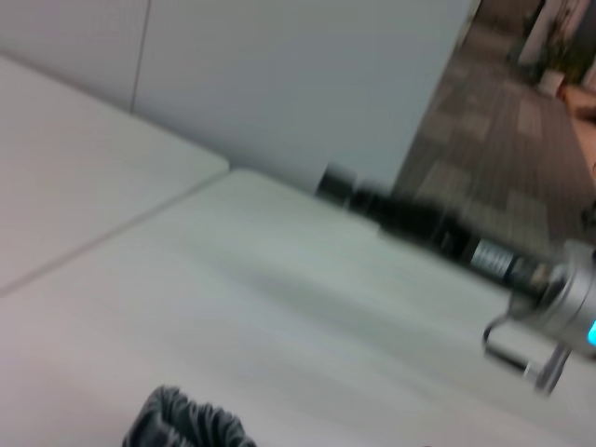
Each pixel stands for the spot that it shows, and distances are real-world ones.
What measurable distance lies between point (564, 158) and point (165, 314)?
4.32m

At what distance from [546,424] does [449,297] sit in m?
0.17

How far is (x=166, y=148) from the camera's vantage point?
746 mm

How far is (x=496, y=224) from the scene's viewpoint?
2.70m

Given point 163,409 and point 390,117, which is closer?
point 163,409

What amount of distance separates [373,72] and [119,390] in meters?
0.47

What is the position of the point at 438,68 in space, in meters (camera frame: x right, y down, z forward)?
(0.168, -0.181, 0.655)

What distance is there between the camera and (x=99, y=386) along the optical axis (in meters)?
0.38

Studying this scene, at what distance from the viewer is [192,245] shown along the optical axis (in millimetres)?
563

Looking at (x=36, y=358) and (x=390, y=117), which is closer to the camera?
(x=36, y=358)

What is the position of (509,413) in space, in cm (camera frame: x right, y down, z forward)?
(18.0, 15.5, 47.3)

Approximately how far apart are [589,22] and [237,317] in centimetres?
709.1

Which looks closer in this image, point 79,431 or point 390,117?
point 79,431

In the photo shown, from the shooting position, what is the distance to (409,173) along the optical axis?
3.00 meters

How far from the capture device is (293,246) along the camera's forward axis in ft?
2.03

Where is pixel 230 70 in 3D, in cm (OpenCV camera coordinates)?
(-8.0, -20.4, 74.4)

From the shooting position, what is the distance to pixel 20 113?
714 mm

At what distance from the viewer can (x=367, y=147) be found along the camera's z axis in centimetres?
71.8

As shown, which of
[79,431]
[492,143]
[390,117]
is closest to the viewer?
[79,431]

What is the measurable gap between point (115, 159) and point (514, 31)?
721.8 cm

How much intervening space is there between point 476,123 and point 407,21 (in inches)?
155.77

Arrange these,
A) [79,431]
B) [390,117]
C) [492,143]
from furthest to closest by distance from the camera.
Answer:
[492,143] → [390,117] → [79,431]

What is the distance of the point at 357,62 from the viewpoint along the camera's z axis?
2.242 feet
